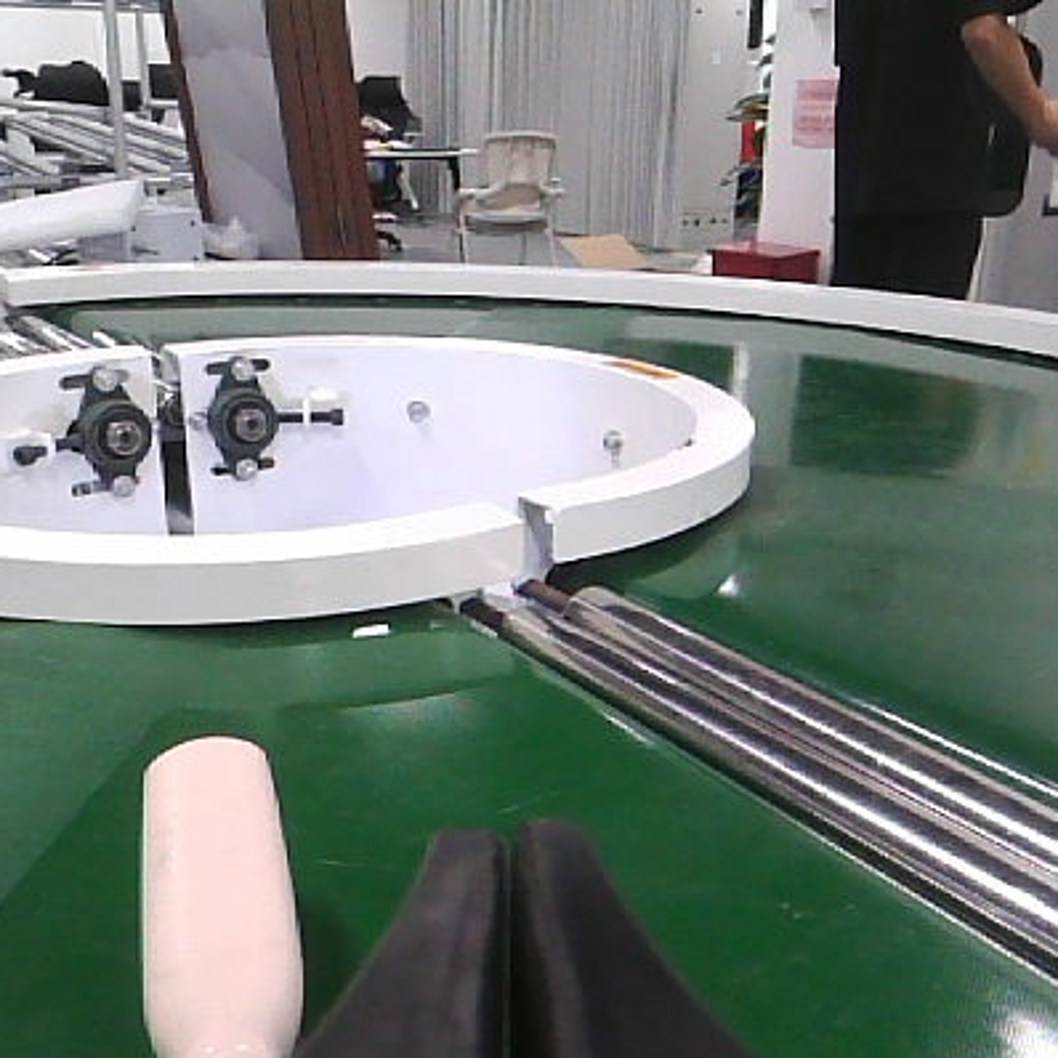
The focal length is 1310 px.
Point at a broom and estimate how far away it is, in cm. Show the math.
Location: (224, 921)
Endpoints: (141, 957), (301, 950)
Apparent span = √((301 − 141)² + (957 − 950)²) = 160 px
Real span ≈ 4.0 cm
Depth = focal length × real span / apparent span = 1310 × 4.0 / 160 = 32.8 cm
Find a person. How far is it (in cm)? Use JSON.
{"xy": [939, 134], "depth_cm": 287.9}
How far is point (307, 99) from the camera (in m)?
2.066
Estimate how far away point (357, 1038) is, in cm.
8.2
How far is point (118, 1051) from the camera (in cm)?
36.5
